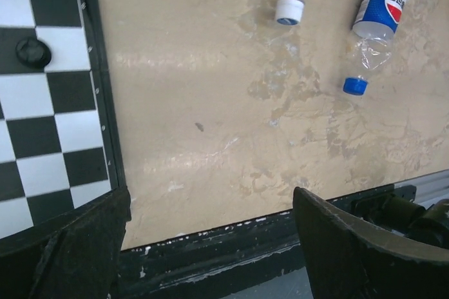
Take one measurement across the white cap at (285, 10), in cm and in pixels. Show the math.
Physical size ≈ 3.0 cm
Endpoints: (276, 9), (302, 14)
Size in the image = √((302 − 276)² + (14 − 9)²) = 26 px
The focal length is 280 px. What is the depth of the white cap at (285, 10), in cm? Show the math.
Distance = focal length × physical size ÷ size in the image = 280 × 3.0 ÷ 26 = 32.3 cm
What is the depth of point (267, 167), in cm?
40.0
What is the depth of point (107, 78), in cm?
26.0
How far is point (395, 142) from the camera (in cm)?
54.2
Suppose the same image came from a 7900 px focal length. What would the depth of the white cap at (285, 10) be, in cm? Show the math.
Distance = focal length × physical size ÷ size in the image = 7900 × 3.0 ÷ 26 = 911.5 cm
